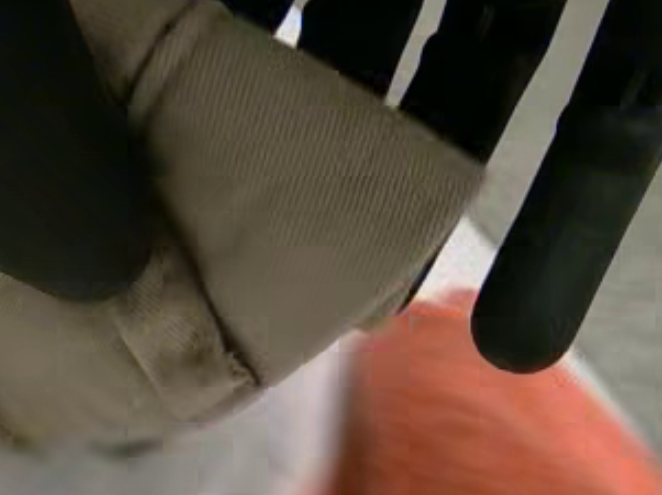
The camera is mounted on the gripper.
Seen from the camera, the spot at (1, 430) lies at a depth of 18.7 centimetres.
The front-to-back separation from the spot at (509, 89) back to the spot at (394, 443) is 10.6 centimetres.
The spot at (572, 361) sits 61.2 centimetres from the camera.
The spot at (621, 38) and the spot at (394, 443) are 15.3 centimetres apart.
The estimated depth of the spot at (643, 313) from the camera is 61.3 centimetres.
The spot at (621, 38) has a depth from the camera of 12.2 centimetres.
The distance from the camera to the spot at (619, 295) is 61.4 centimetres.
